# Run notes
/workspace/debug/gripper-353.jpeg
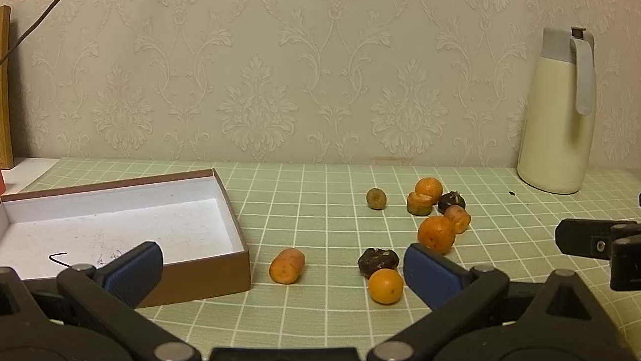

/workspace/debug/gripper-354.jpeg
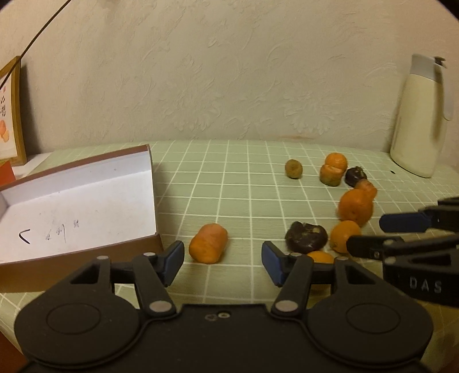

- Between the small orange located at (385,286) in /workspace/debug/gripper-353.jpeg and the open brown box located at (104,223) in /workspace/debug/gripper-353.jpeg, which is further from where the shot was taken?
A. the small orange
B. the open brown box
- B
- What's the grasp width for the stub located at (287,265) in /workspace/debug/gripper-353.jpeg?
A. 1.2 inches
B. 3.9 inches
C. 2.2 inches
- A
